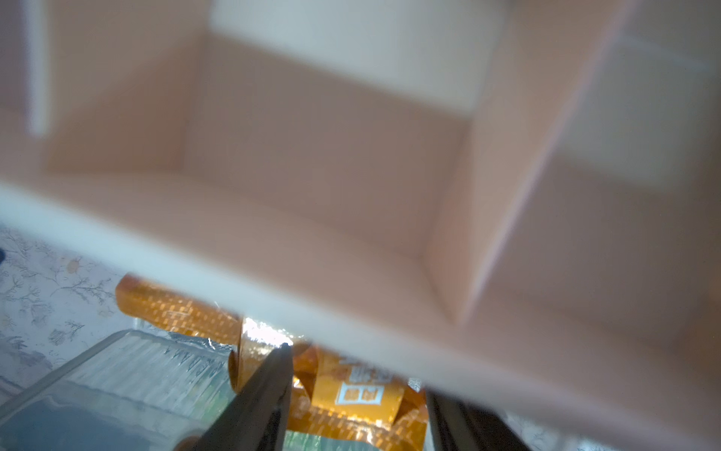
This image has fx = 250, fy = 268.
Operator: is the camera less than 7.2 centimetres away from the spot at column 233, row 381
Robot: Nope.
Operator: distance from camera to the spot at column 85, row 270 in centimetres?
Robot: 31
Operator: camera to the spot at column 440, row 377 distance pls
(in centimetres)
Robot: 6
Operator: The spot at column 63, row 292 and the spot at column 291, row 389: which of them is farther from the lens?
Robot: spot at column 63, row 292
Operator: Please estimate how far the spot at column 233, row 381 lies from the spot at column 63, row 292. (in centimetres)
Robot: 37
